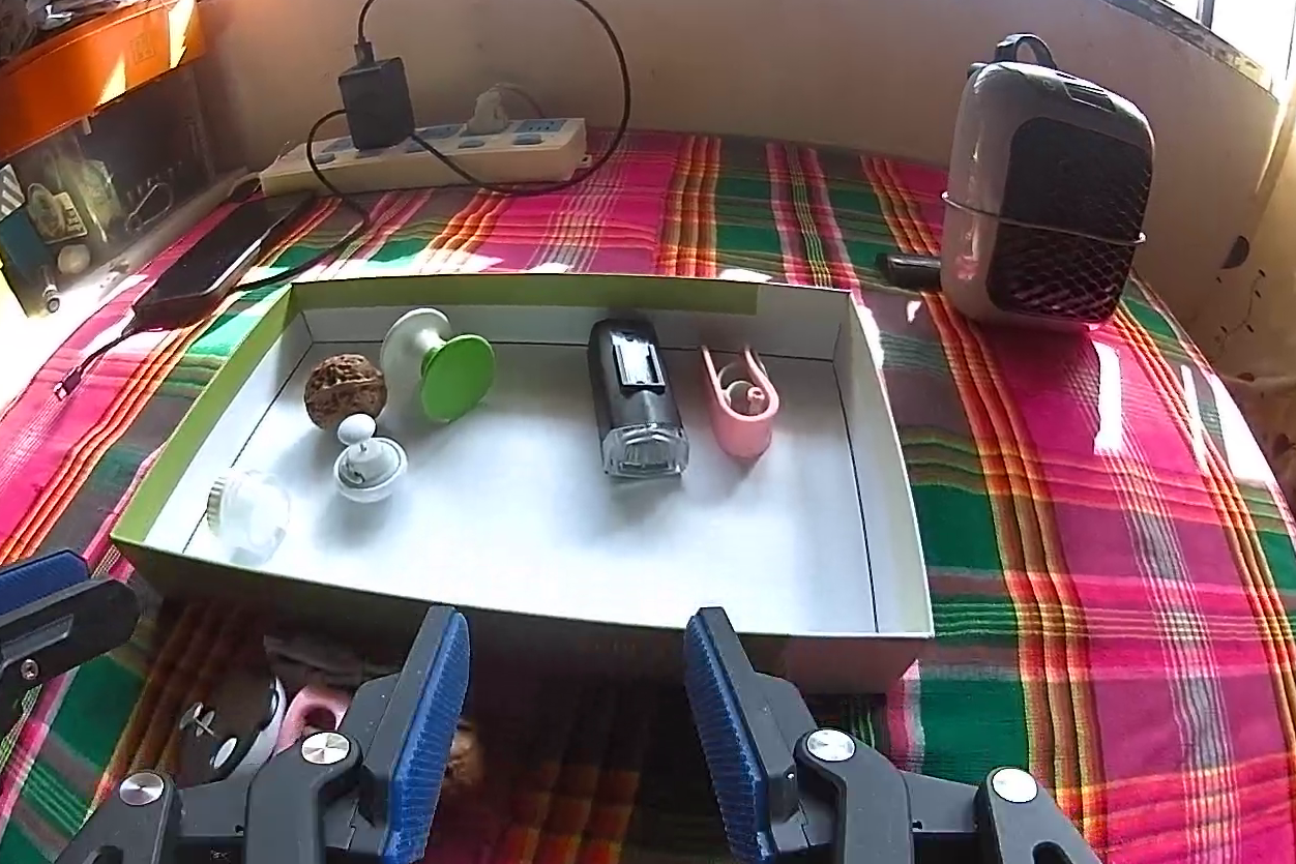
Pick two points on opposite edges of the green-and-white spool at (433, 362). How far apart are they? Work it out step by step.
Actual size ~ 4.4 cm
Opposite edges: (388, 332), (483, 396)
Apparent size = sqrt((483 - 388)**2 + (396 - 332)**2) = 115 px
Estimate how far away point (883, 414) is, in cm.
18.1
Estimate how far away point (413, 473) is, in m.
0.222
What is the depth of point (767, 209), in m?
0.357
